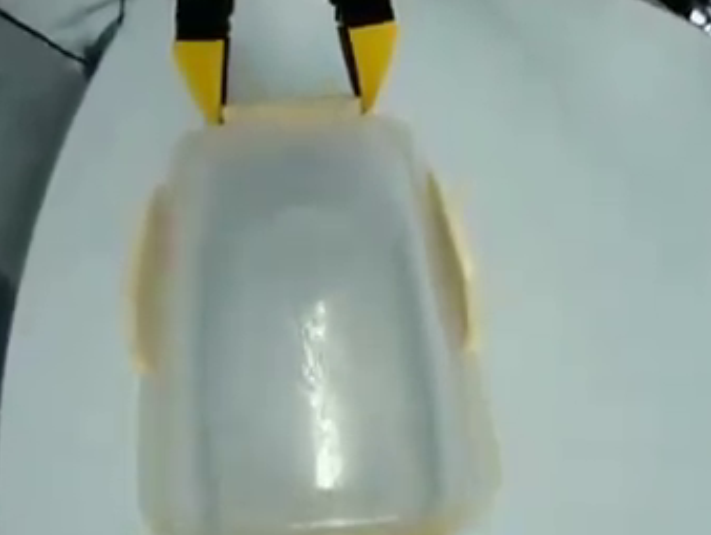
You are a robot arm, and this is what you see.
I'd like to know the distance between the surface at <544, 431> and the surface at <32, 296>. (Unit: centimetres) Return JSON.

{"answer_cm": 30.0}

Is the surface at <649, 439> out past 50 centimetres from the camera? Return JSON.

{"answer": false}

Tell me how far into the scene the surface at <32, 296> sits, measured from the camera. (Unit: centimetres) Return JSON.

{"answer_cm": 22.0}

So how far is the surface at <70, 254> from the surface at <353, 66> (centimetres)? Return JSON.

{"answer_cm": 19.7}

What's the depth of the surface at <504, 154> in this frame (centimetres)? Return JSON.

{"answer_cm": 29.4}

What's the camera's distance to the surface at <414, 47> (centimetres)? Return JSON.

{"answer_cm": 36.2}

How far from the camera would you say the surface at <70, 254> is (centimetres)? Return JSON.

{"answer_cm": 23.6}

